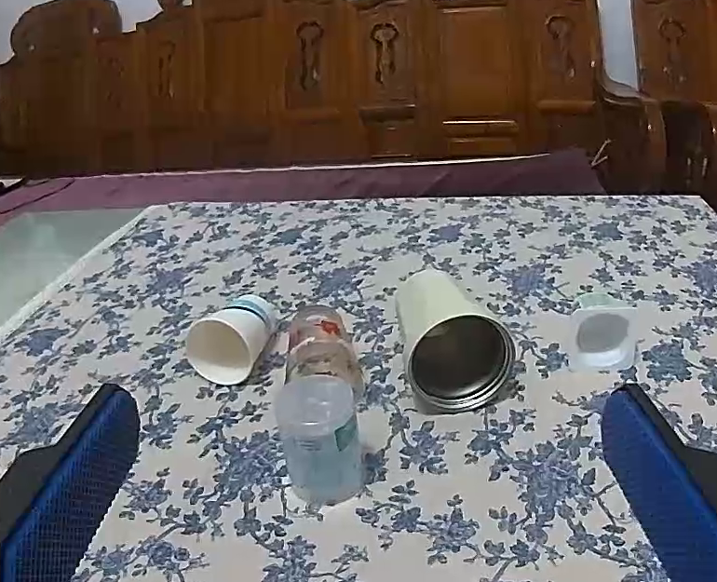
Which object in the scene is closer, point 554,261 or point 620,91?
point 554,261

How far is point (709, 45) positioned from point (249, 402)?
150.4cm

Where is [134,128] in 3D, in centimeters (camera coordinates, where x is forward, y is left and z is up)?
(172.1, 73.6, 51.5)

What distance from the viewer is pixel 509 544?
347 mm

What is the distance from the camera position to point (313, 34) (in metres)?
1.513

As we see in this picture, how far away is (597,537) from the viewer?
33.8cm

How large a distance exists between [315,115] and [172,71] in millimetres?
502

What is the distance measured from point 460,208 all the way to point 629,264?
11.69 inches

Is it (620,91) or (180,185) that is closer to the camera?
(620,91)

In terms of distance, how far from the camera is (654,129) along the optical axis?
0.867 m

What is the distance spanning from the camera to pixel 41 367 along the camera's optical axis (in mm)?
569

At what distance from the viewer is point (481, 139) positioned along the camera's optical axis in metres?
1.481

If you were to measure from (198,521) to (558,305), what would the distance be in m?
0.425

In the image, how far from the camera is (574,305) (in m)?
0.597

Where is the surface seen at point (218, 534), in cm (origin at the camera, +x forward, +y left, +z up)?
(37.7, 10.0, -17.6)

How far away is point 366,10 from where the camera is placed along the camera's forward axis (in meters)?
1.460

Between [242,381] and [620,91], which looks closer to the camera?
[242,381]

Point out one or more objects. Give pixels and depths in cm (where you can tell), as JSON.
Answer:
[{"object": "clear plastic cup", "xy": [320, 443]}, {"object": "printed glass", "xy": [323, 338]}, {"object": "cream steel tumbler", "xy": [453, 341], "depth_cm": 50.6}, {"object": "white paper cup", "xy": [230, 338], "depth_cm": 51.9}, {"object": "small white cup", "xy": [602, 336], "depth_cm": 48.2}]
